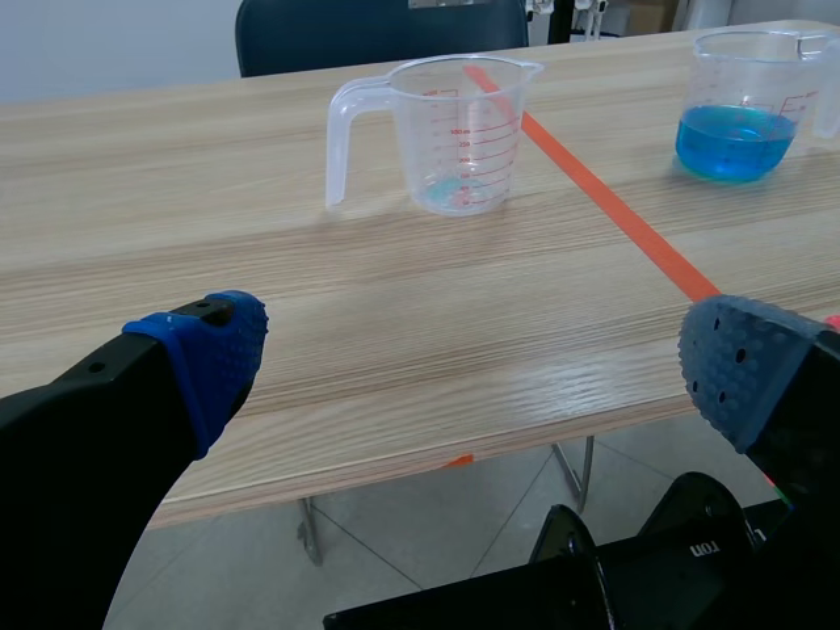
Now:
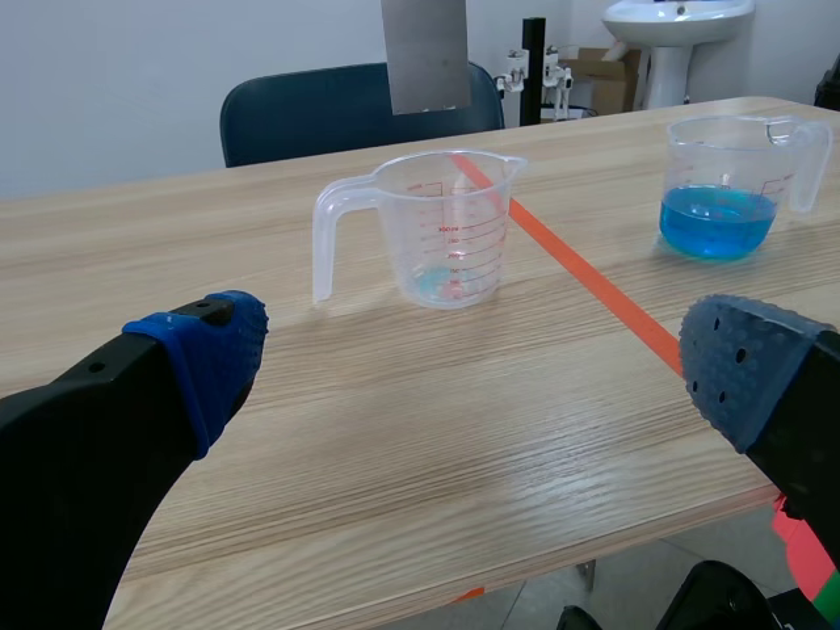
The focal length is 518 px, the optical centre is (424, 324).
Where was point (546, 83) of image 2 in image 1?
[578, 5]
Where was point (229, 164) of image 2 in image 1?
[244, 74]
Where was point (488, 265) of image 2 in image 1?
[498, 173]
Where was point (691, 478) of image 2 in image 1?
[673, 372]
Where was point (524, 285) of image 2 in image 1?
[533, 198]
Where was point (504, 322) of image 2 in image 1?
[511, 230]
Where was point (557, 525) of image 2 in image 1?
[543, 405]
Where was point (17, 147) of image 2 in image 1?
[28, 54]
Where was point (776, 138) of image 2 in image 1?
[806, 54]
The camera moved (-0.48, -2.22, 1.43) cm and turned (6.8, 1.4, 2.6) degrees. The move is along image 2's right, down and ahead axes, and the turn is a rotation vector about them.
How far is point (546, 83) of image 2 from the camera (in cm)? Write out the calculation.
Match in image 1: (578, 5)
Lens distortion: small
With the camera's turn undone = (578, 5) rotated by (-6.8, -1.4, -2.6) degrees = (543, 80)
Disparity in x = 543 - 546 = -3 px, too small to triangulate
Estimated depth ≈ 208.0 cm
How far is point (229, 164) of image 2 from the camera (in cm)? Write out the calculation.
Match in image 1: (244, 74)
Lens distortion: small
With the camera's turn undone = (244, 74) rotated by (-6.8, -1.4, -2.6) degrees = (229, 152)
Disparity in y = 152 - 164 = -12 px
Pixels from centre = 152 - 324 = -172 px
Depth = (focal length × move down - pixels from centre × move ahead) / disparity = (518 × (-2.22) - (-172) × 1.43) / (-12) = (-1149.96 - (-245.96)) / (-12) = -904 / (-12) = 75.3 cm
